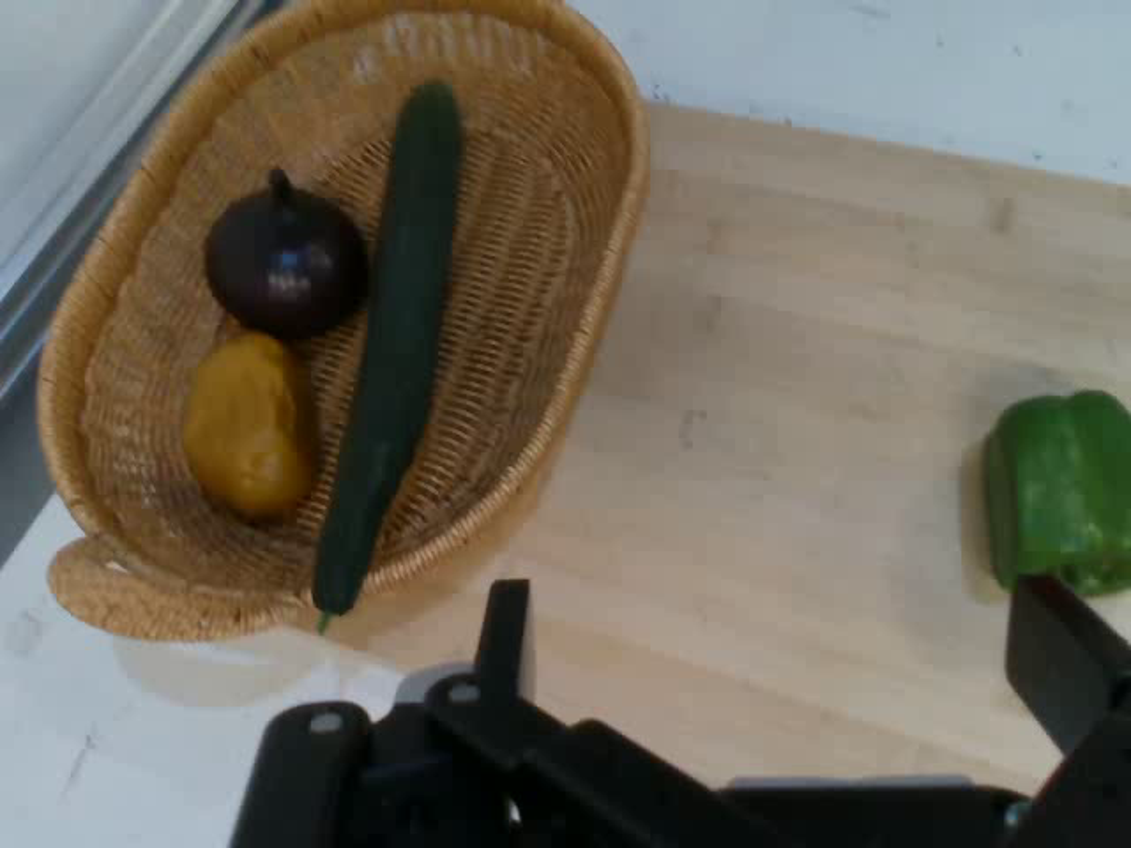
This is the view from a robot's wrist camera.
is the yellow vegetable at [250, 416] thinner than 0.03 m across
No.

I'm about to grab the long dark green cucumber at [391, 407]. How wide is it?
0.034 m.

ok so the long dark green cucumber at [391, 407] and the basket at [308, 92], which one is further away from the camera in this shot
The basket.

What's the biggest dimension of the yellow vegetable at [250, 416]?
0.091 m.

